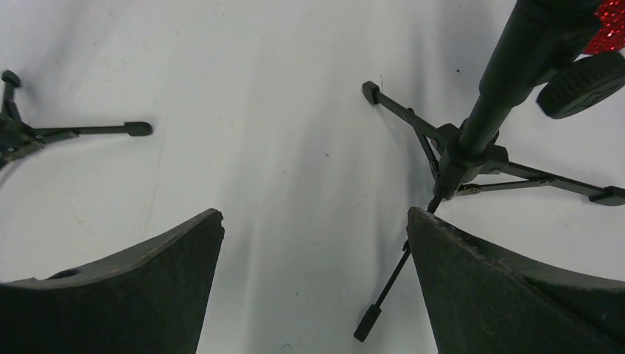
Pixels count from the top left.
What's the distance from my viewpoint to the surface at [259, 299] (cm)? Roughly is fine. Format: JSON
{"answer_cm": 22}
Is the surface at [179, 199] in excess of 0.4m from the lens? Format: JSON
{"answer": false}
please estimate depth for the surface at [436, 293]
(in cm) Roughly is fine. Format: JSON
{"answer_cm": 12}
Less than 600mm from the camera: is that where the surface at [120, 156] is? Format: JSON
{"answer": true}
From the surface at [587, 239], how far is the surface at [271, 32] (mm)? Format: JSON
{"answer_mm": 323}
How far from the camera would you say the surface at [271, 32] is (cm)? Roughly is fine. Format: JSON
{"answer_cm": 33}
